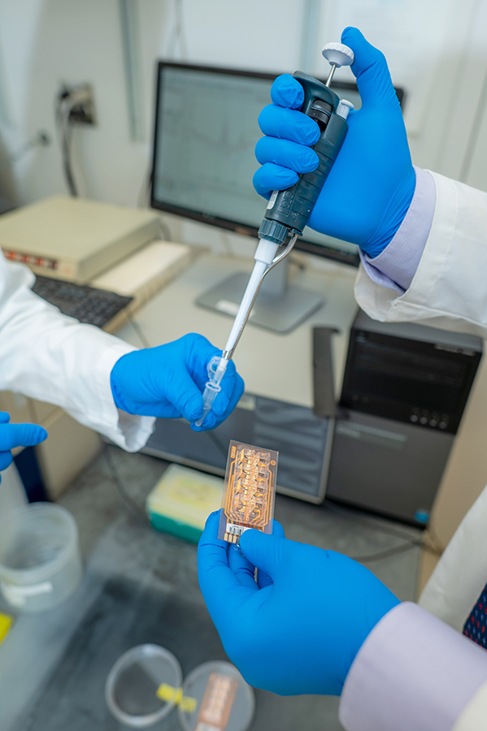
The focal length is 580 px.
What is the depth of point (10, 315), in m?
0.634
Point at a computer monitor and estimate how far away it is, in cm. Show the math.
Location: (222, 158)
Opposite edges: (176, 63), (300, 319)
Size in pixels = sqrt((300 - 176)^2 + (319 - 63)^2) = 284 px
Physical size: about 38.4 cm
Distance from the camera = focal length * physical size / size in pixels = 580 * 38.4 / 284 = 78.4 cm
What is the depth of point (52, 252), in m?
0.830
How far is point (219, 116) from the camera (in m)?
0.758
